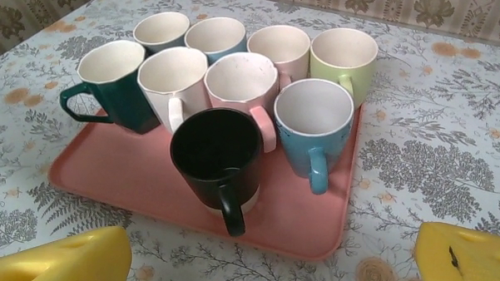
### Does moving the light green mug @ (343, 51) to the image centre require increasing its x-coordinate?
no

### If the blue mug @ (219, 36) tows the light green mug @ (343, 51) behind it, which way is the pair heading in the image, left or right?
left

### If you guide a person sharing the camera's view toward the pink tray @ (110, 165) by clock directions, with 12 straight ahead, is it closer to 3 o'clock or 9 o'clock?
9 o'clock

